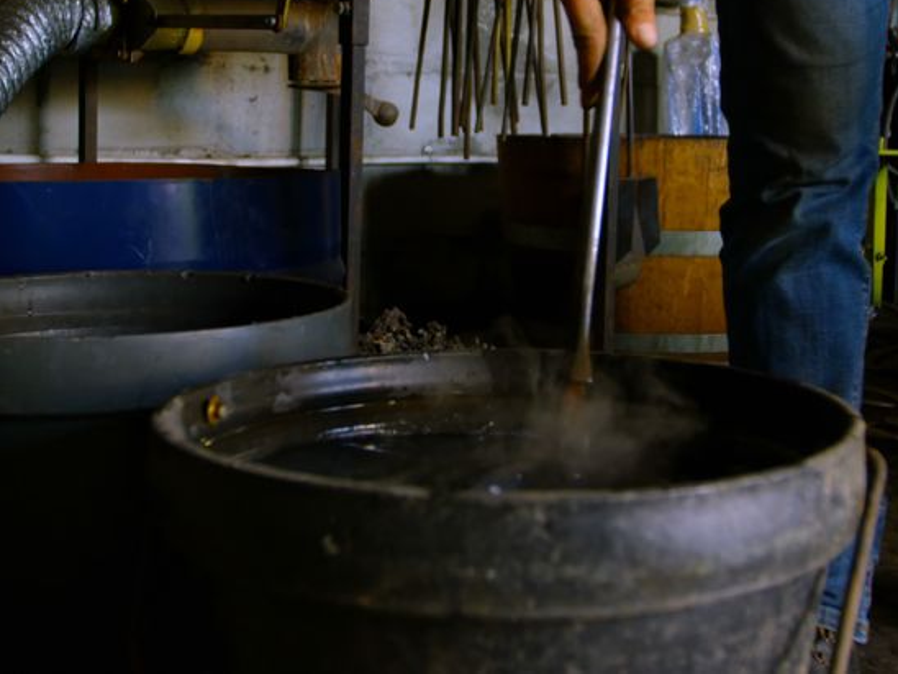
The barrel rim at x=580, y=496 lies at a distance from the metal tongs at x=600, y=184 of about 26.4 centimeters.
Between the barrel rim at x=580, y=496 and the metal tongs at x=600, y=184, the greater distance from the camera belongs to the metal tongs.
